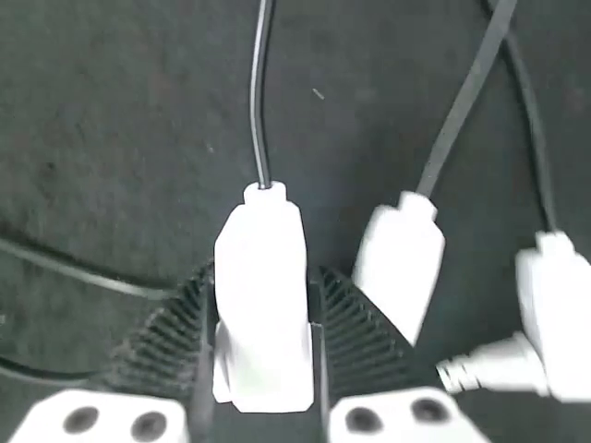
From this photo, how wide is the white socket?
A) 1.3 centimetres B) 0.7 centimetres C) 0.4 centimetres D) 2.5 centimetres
D) 2.5 centimetres
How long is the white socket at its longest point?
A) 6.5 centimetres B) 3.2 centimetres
A) 6.5 centimetres
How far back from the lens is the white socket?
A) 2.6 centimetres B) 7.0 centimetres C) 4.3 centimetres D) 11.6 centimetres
D) 11.6 centimetres
